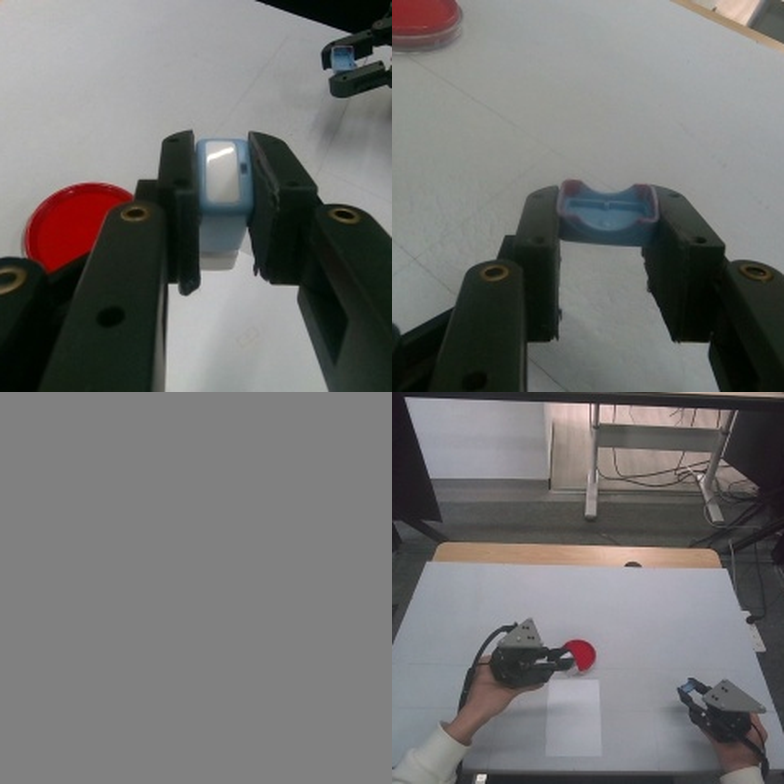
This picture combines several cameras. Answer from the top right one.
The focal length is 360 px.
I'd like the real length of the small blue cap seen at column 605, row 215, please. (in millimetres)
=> ~23 mm
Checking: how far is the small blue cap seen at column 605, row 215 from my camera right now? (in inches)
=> ~3.2 in
